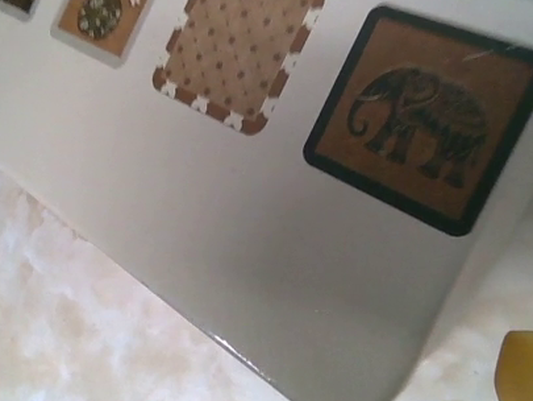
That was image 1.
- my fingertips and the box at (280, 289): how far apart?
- 2.4 cm.
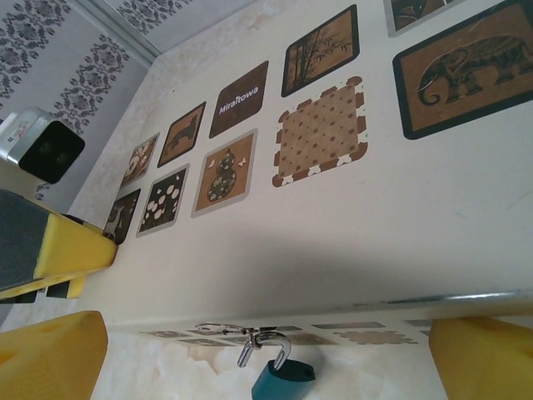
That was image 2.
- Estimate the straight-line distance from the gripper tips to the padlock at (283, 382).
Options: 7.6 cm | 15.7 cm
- 7.6 cm
